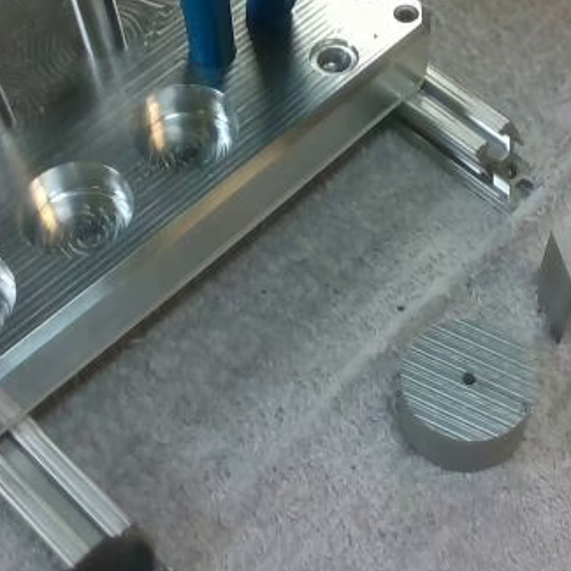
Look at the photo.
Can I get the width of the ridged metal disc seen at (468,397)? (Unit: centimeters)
4.5 cm
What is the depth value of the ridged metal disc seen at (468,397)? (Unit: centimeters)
38.2 cm
